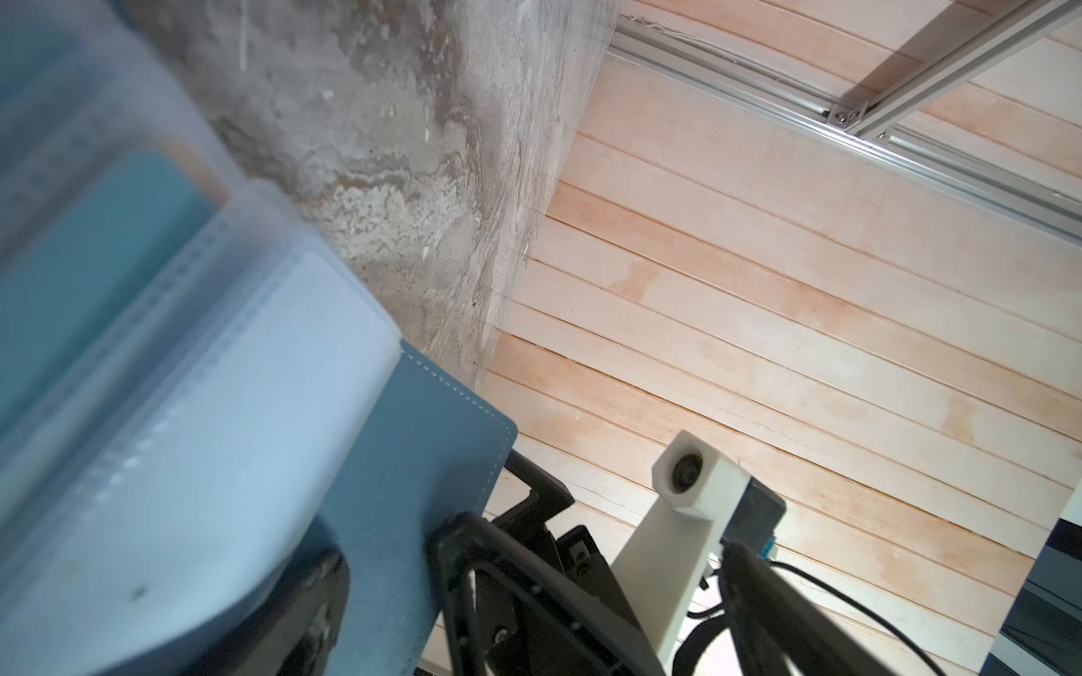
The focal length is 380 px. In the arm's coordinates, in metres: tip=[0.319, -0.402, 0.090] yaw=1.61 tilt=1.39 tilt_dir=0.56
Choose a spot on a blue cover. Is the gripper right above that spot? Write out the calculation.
Blue cover: at (430, 452)
Spot straight below the gripper: (362, 502)
Error right in the image: about 0.012 m
Error up in the image: about -0.015 m, ignoring height (the point only appears above the landing spot because of the viewpoint)
Image right, in the arm's axes = (cos(yaw), sin(yaw)) = (cos(1.61), sin(1.61)) = (-0.039, 0.999)
Image up, in the arm's axes = (-sin(yaw), cos(yaw)) = (-0.999, -0.039)
Move = error right * image right + error up * image up = 0.012 * (-0.039, 0.999) + (-0.015) * (-0.999, -0.039) = (0.015, 0.013) m
Target = tip + move = (0.319, -0.402) + (0.015, 0.013) = (0.334, -0.389) m
Length of the move = sqrt(0.015^2 + 0.013^2) = 0.01985 m
Lined up (within 0.02 m)? 0.01985 < 0.02, so yes
